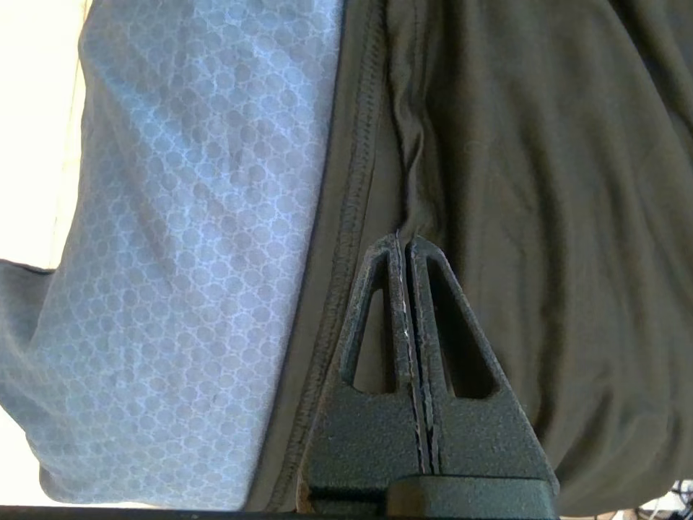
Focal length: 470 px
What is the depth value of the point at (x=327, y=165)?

~7.4 inches

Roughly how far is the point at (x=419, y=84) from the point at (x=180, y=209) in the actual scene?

~4.3 inches

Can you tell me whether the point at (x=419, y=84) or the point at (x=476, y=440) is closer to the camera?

the point at (x=476, y=440)

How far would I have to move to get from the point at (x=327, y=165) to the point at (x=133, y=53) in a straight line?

~3.8 inches

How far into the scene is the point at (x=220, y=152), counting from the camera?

~7.4 inches

